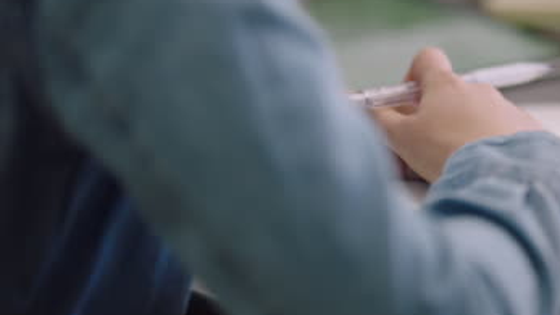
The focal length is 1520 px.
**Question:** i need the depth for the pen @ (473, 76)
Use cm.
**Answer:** The camera is 99.4 centimeters from the pen @ (473, 76).

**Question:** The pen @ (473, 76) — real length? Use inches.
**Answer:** Roughly 5.3 inches.

